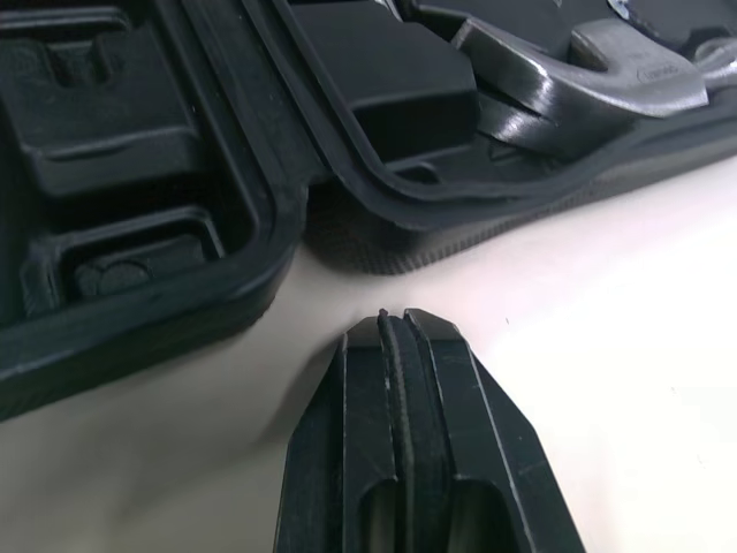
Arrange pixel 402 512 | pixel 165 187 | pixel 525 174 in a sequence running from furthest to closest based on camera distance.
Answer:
1. pixel 525 174
2. pixel 165 187
3. pixel 402 512

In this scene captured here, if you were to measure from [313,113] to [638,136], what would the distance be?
8.0 cm

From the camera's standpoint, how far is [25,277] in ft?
0.243

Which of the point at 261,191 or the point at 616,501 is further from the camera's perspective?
the point at 616,501

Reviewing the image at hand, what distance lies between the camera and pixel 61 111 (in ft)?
0.262

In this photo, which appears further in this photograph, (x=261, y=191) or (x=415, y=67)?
(x=415, y=67)

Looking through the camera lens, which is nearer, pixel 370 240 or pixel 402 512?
pixel 402 512

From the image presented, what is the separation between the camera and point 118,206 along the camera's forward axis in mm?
80

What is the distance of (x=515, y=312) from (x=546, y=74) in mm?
58

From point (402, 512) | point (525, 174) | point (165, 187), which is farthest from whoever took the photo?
point (525, 174)

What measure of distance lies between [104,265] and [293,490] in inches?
2.10

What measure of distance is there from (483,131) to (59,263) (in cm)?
9.6

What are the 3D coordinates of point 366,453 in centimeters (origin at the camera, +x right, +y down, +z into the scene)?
(0.0, 2.2, 5.8)

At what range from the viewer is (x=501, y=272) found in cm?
11.6

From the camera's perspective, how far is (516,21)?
0.388ft

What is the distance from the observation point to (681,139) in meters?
0.114

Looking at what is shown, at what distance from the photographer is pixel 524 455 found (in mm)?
60

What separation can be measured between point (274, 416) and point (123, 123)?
0.061m

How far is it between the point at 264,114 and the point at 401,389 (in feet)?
0.177

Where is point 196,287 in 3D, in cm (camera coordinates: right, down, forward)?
(-2.5, 0.1, 6.5)

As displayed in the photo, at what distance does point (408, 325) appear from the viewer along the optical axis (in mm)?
81

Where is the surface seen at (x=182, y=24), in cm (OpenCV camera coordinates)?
(-3.6, -5.0, 8.8)

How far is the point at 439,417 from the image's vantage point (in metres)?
0.062
